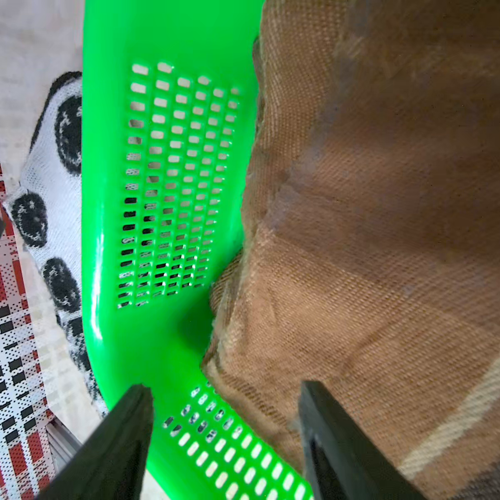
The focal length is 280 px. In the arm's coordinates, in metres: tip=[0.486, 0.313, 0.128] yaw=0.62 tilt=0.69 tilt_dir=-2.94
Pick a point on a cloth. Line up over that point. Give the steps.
Cloth: at (421, 283)
Going straight down, the gripper lands at: (293, 333)
Gap right in the image ≈ 0.049 m
Gap up in the image ≈ 0.035 m
Image right, in the arm's axes = (cos(yaw), sin(yaw)) = (cos(0.62), sin(0.62)) = (0.814, 0.581)
Image up, in the arm's axes = (-sin(yaw), cos(yaw)) = (-0.581, 0.814)
Move = gap right × image right + gap up × image up = 0.049 × (0.814, 0.581) + 0.035 × (-0.581, 0.814) = (0.020, 0.057) m
New position = tip + move = (0.486, 0.313) + (0.020, 0.057) = (0.506, 0.370) m
Distance to move = √(0.020² + 0.057²) = 0.060 m
Already lined up (within 0.02 m)? 0.060 ≥ 0.02, so no
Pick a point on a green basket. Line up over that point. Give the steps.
Green basket: at (171, 89)
Going straight down, the gripper lands at: (293, 333)
Gap right in the image ≈ -0.063 m
Gap up in the image ≈ 0.114 m
Image right, in the arm's axes = (cos(yaw), sin(yaw)) = (cos(0.62), sin(0.62)) = (0.814, 0.581)
Image up, in the arm's axes = (-sin(yaw), cos(yaw)) = (-0.581, 0.814)
Move = gap right × image right + gap up × image up = -0.063 × (0.814, 0.581) + 0.114 × (-0.581, 0.814) = (-0.118, 0.056) m
New position = tip + move = (0.486, 0.313) + (-0.118, 0.056) = (0.368, 0.369) m
Distance to move = √((-0.118)² + 0.056²) = 0.131 m
Already lined up (within 0.02 m)? 0.131 ≥ 0.02, so no
